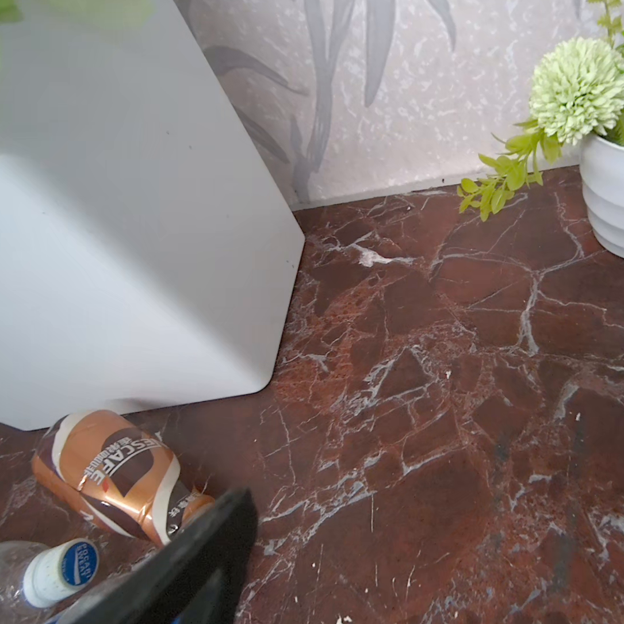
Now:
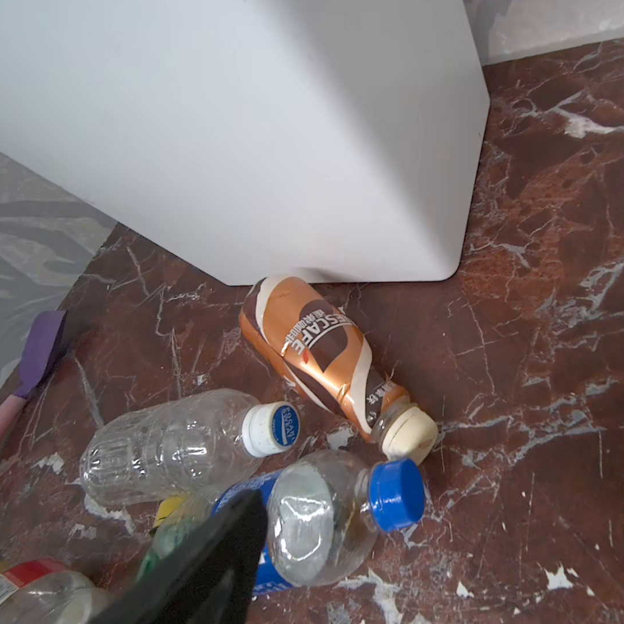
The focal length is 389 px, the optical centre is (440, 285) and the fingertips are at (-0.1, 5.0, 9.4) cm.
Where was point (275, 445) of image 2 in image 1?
[65, 587]
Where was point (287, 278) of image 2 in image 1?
[93, 412]
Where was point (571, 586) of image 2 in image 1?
out of view
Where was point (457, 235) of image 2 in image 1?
[269, 353]
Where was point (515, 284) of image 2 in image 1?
[317, 386]
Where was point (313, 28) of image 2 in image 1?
[102, 225]
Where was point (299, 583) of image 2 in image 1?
out of view
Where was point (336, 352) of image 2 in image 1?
[140, 475]
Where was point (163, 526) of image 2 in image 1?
out of view
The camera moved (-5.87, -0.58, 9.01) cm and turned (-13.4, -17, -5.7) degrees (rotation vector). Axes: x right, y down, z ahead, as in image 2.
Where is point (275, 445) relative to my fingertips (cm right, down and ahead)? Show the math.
In image 1: (65, 587)
Lens distortion: small, but non-square pixels can throw off triangulation
Depth by eye: about 24.6 cm
Right of the camera: about -10.4 cm
Down from the camera: about 9.4 cm
From the fingertips = (right, down, depth) - fingertips = (-10.4, 9.4, 24.6) - (-0.1, 5.0, 9.4) = (-10.3, 4.4, 15.2) cm
Would closing now pinch that exact spot? no
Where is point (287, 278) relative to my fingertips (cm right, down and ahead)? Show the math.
In image 1: (93, 412)
Lens distortion: small
With the camera's turn undone = (93, 412) rotated by (13.4, 17, 5.7) degrees = (264, 281)
Parallax in x = 264 - 287 = -23 px
Pixels from centre = 264 - 440 = -176 px
Depth = (focal length * move right - pixels from centre * move ahead) / parallax = (389 * (-5.87) - (-176) * 9.01) / (-23) = (-2283.43 - (-1585.76)) / (-23) = -697.67 / (-23) = 30.3 cm
Right of the camera = (x - centre x) * depth / focal length = (287 - 440) * 30.3 / 389 = -11.9 cm
Down from the camera = (y - centre y) * depth / focal length = (278 - 285) * 30.3 / 389 = -0.5 cm
From the fingertips = (right, down, depth) - fingertips = (-11.9, -0.5, 30.3) - (-0.1, 5.0, 9.4) = (-11.8, -5.5, 20.9) cm
Would closing now pinch that exact spot? no
